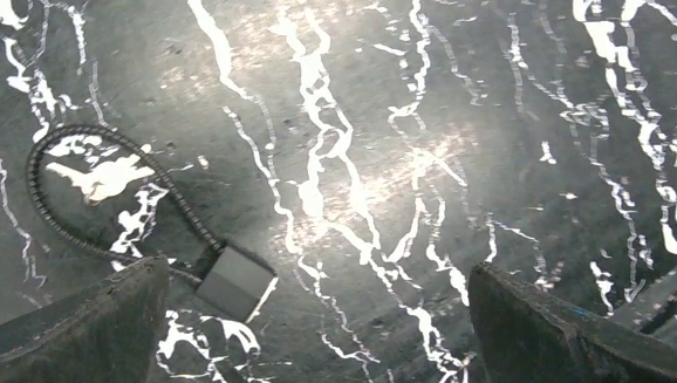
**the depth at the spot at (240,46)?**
273 millimetres

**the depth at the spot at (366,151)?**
298 millimetres

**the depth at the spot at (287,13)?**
278 millimetres

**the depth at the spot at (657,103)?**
355 millimetres

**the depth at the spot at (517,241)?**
335 millimetres

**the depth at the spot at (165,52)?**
262 millimetres

